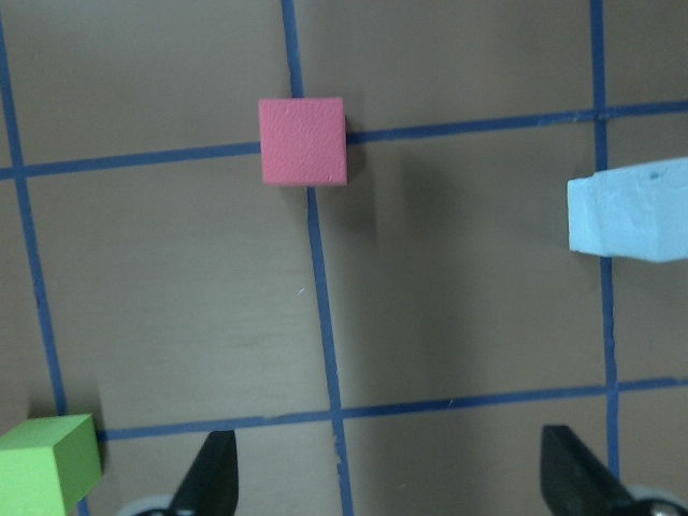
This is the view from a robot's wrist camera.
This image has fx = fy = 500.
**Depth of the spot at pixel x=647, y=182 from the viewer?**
Around 0.319 metres.

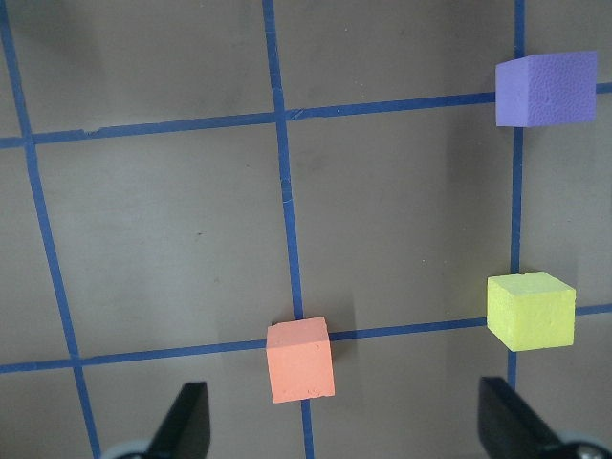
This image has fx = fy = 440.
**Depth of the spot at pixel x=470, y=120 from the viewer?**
Around 0.442 metres.

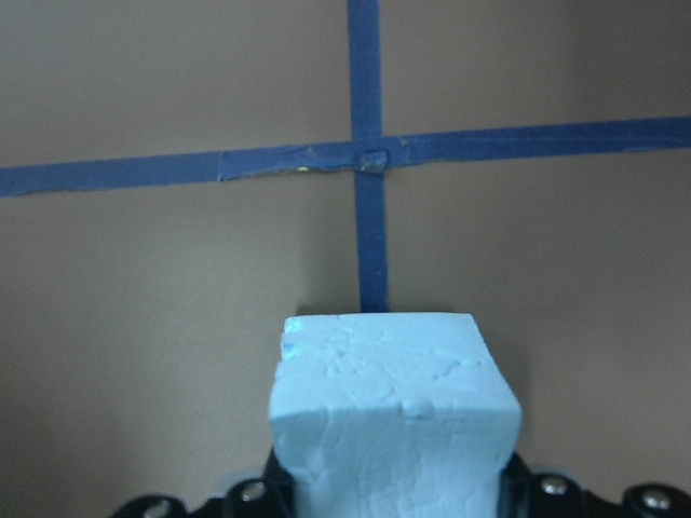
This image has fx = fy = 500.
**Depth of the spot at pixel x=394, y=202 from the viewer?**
Around 0.167 metres.

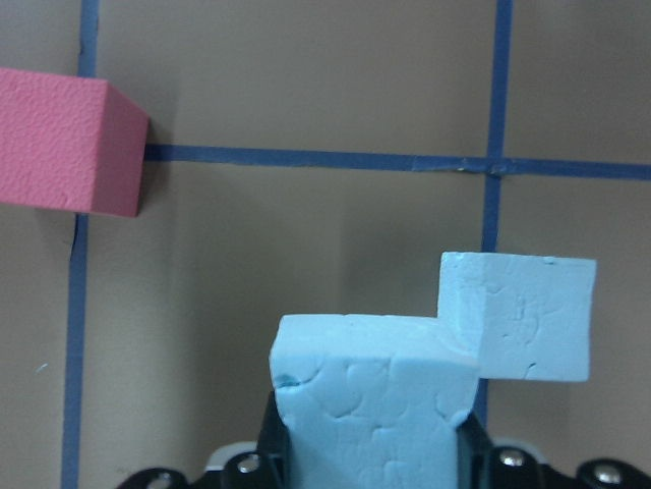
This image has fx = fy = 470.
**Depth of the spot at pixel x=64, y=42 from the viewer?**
Around 0.272 metres.

